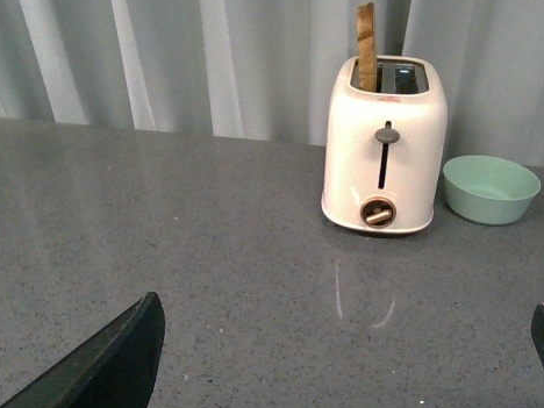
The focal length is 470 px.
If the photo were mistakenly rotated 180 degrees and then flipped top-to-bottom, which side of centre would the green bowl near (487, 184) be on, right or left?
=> left
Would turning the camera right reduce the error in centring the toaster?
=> yes
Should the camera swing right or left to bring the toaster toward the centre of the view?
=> right
